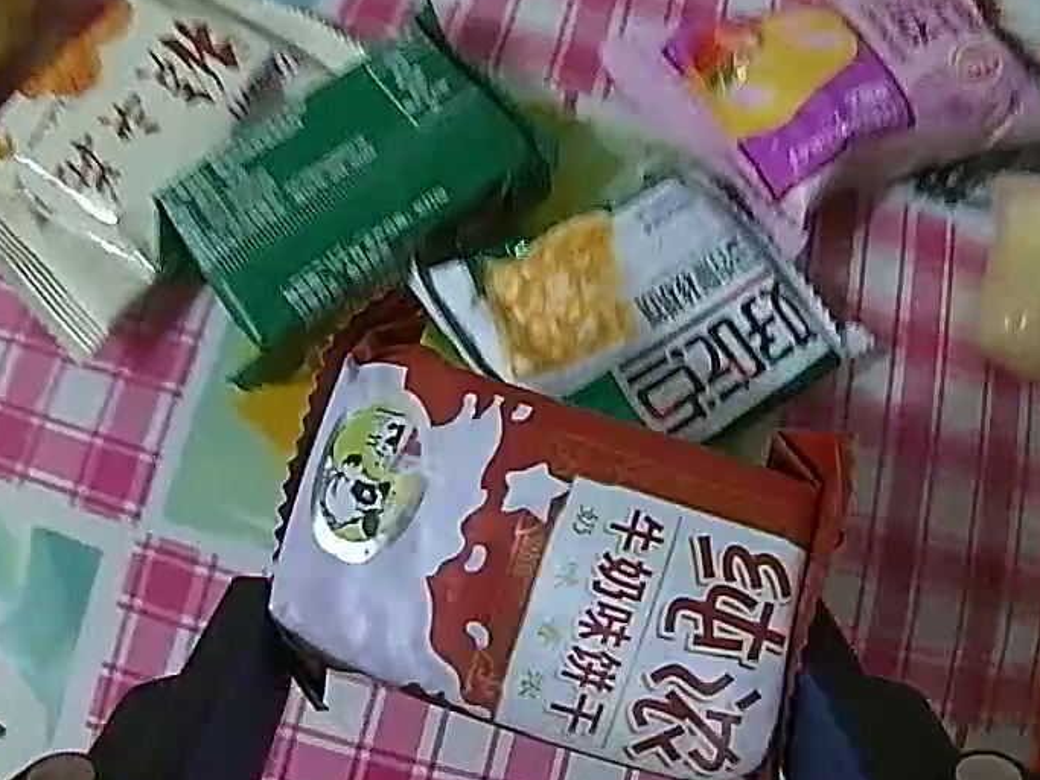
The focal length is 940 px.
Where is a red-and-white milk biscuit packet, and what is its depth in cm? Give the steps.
Pixel: (597, 585)
Edge pixels: (285, 502), (795, 665)
Span in pixels = sqrt((795 - 285)**2 + (665 - 502)**2) = 535 px
Physical span ~ 6.3 cm
Depth = focal length * physical span / span in pixels = 940 * 6.3 / 535 = 11.1 cm
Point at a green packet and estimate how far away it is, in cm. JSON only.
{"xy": [404, 151], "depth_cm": 18.2}
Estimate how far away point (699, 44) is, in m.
0.198
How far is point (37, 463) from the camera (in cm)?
17.9
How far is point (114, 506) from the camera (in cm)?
17.9
